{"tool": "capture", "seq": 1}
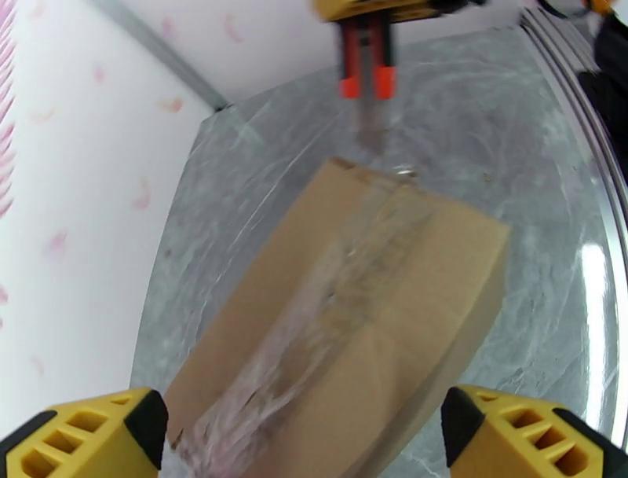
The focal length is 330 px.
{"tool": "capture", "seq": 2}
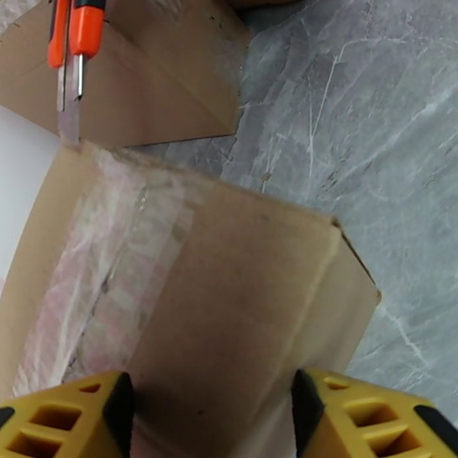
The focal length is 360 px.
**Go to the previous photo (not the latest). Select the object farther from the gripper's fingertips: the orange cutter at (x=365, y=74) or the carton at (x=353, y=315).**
The orange cutter

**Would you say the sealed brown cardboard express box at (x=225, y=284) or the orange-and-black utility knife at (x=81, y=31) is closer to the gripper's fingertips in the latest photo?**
The sealed brown cardboard express box

